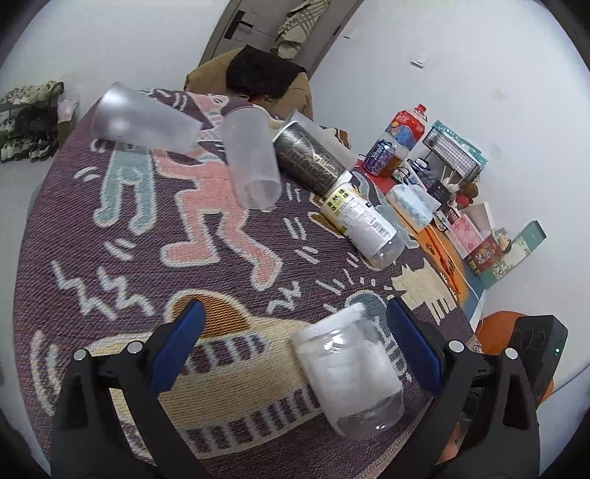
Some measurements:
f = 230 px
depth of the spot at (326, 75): 1.447 meters
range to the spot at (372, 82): 1.139 meters
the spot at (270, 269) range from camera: 0.235 meters
